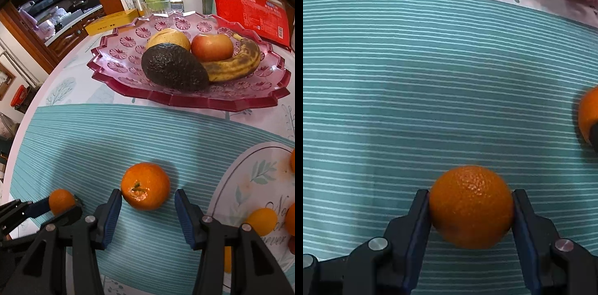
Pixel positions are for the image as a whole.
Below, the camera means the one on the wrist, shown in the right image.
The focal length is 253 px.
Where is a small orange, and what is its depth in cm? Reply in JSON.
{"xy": [471, 212], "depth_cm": 9.8}
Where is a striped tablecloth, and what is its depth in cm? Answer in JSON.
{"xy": [304, 110], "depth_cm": 12.9}
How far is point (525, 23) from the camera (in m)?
0.18
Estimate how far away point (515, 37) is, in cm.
17.2
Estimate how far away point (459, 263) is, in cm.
12.3
